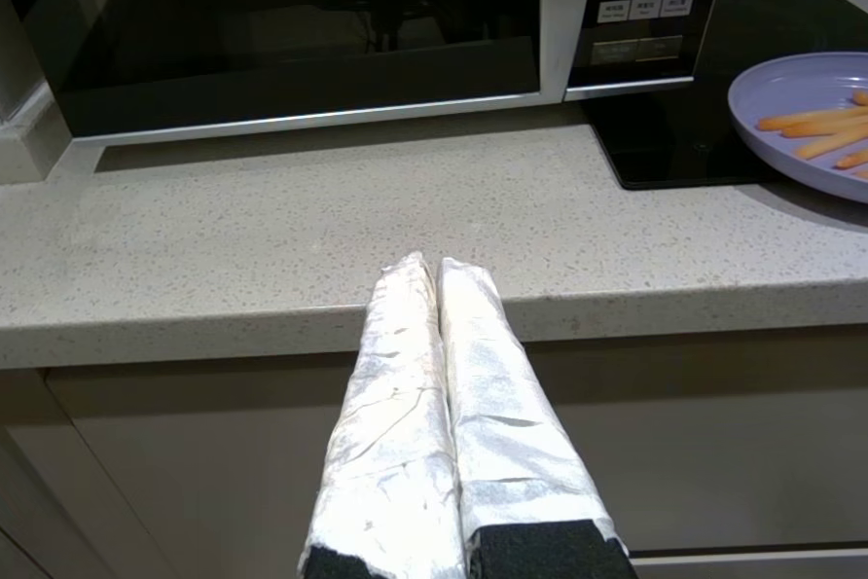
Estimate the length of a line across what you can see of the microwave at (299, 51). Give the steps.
True size ≈ 48.1 cm
Opposite edges: (34, 51), (699, 51)
Size in pixels = 699 - 34 = 665 px
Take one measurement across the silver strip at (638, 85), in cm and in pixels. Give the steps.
True size ≈ 9.3 cm
Opposite edges: (566, 95), (693, 78)
Size in pixels = √((693 - 566)² + (95 - 78)²) = 128 px
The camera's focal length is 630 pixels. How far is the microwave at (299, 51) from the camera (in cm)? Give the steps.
Distance from the camera = focal length × true size / size in pixels = 630 × 48.1 / 665 = 45.6 cm
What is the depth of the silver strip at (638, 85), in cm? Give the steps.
Distance from the camera = focal length × true size / size in pixels = 630 × 9.3 / 128 = 45.8 cm
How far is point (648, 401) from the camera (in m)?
0.431
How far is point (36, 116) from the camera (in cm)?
49.5
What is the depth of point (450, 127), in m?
0.495
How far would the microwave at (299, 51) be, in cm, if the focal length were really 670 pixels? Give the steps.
Distance from the camera = focal length × true size / size in pixels = 670 × 48.1 / 665 = 48.5 cm
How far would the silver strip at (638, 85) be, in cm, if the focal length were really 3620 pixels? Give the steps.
Distance from the camera = focal length × true size / size in pixels = 3620 × 9.3 / 128 = 263.0 cm
